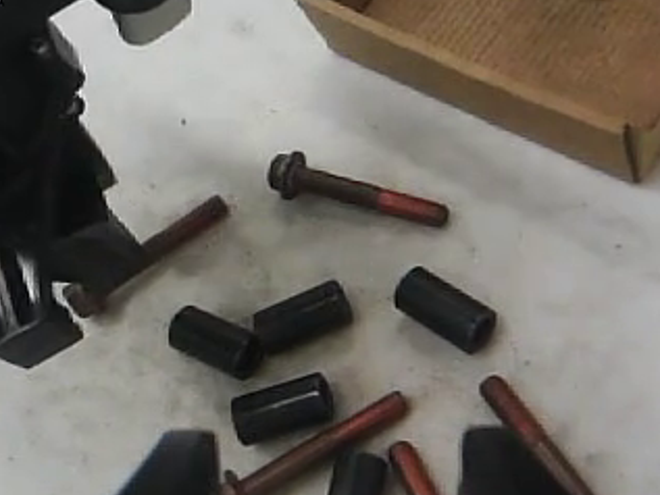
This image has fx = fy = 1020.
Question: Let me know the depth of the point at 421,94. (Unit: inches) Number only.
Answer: 16.5

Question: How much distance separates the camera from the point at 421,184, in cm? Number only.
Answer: 40.0

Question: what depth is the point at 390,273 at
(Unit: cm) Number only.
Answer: 38.7

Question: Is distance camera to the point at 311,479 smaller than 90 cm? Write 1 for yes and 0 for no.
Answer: 1

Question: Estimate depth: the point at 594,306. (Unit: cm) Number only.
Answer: 35.6

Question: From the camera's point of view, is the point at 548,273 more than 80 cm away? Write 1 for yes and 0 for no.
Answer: 0

